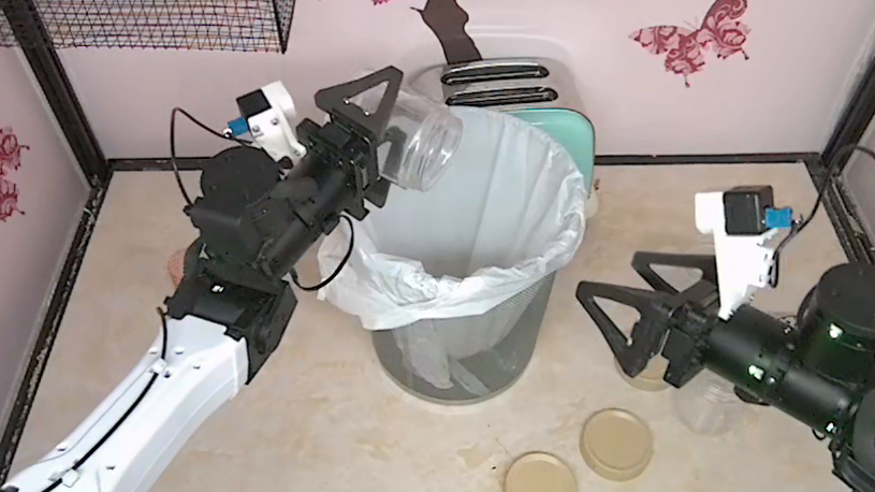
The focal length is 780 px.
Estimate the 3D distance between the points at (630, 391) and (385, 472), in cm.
32.0
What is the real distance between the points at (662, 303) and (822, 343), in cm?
10.2
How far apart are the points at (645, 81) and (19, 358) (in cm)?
98.0
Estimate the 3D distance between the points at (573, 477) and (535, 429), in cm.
7.6
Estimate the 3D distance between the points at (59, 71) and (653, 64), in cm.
86.2
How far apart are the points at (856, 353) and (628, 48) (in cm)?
76.1
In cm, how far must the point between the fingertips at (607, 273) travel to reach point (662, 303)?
10.3
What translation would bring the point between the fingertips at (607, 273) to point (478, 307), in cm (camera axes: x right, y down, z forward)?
-10.0, 3.9, 11.8
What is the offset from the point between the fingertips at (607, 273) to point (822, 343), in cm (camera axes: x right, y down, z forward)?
10.1, 3.5, -15.5
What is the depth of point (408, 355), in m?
0.902
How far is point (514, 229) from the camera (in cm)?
93.0
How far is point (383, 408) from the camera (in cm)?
96.7
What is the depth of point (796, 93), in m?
1.215
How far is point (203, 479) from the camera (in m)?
0.914
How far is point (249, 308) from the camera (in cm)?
59.2
